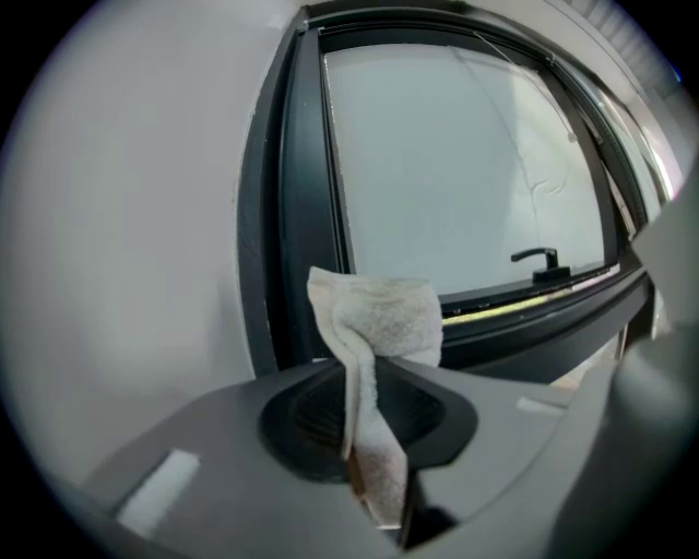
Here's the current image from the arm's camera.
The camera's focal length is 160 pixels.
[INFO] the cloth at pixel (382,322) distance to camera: 105 millimeters
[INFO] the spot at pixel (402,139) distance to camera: 230 millimeters
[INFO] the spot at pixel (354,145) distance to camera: 243 millimeters
